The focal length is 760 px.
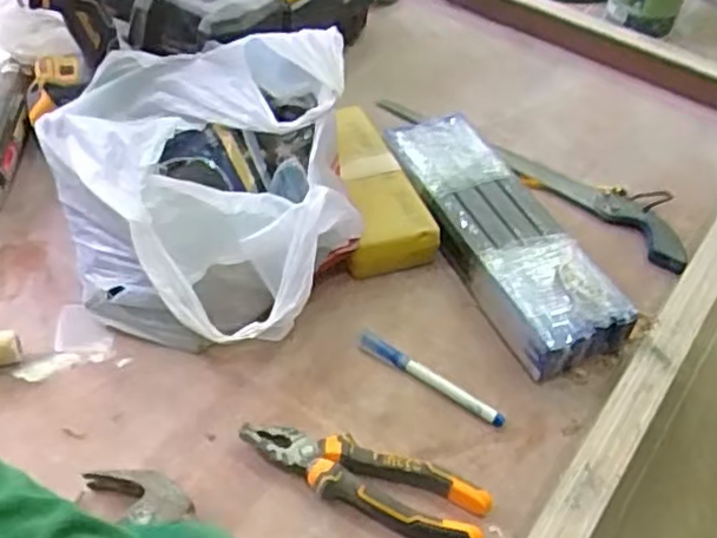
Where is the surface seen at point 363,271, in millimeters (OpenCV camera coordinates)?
(5, 3, 738)

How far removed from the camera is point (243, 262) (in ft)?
2.08

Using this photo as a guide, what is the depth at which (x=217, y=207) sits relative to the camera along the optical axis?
0.63m

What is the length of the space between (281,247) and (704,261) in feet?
1.36

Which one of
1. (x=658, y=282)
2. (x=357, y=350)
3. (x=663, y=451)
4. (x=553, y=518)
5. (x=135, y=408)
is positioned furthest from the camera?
(x=663, y=451)

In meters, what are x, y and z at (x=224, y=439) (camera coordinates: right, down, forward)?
(-0.107, 0.136, 0.607)

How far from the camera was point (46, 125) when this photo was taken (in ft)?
2.21

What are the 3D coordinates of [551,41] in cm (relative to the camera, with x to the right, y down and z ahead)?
(29.0, -34.1, 114.7)

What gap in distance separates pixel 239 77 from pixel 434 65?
16.57 inches

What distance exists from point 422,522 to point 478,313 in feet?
0.76

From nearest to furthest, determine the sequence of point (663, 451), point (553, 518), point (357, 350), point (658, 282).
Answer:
point (553, 518) → point (357, 350) → point (658, 282) → point (663, 451)

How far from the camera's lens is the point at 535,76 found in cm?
107.6

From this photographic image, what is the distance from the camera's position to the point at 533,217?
0.76 m

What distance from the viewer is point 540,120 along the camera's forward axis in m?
1.00

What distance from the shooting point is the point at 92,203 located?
65.5cm

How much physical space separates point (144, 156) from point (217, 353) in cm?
18.0

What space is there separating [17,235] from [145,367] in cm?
21.6

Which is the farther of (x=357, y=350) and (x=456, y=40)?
(x=456, y=40)

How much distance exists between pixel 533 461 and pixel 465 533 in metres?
0.10

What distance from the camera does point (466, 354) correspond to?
69.6 cm

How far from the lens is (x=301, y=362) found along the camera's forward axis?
66.9 cm

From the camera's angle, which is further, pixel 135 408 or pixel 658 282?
pixel 658 282

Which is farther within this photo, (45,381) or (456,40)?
(456,40)
